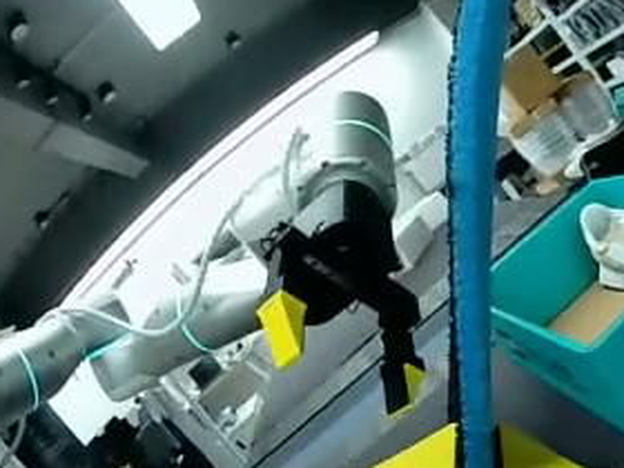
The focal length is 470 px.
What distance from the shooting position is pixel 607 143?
1.26m

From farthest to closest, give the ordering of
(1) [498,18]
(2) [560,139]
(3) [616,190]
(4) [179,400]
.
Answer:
(2) [560,139]
(4) [179,400]
(3) [616,190]
(1) [498,18]

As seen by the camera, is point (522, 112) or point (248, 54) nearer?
point (522, 112)

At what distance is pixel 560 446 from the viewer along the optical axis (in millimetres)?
422

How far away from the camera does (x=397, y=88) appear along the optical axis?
4.76 meters

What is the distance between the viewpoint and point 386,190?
0.41m

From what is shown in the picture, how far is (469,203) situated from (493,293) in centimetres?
64.7

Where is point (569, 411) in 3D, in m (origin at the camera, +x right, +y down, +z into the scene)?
(0.290, 0.213, 0.460)

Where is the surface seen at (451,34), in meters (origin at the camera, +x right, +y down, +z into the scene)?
(1.402, -2.233, 4.704)

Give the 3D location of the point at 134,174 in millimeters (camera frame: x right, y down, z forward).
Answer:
(-1997, -632, 4894)

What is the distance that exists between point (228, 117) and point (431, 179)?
2.23 metres

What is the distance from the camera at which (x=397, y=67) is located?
4769 millimetres

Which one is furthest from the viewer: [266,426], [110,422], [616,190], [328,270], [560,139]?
[110,422]

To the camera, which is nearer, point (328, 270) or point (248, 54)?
point (328, 270)

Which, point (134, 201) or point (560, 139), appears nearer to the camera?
point (560, 139)

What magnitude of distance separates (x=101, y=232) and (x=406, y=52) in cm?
386.3

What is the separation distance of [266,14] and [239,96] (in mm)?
907

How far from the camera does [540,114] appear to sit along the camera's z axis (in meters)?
2.41

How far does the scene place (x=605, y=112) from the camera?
240.1 cm

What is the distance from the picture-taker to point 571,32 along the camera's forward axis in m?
3.23

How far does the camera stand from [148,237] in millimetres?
4933

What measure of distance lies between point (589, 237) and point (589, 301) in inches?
4.47

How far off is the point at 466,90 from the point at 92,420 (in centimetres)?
596.5
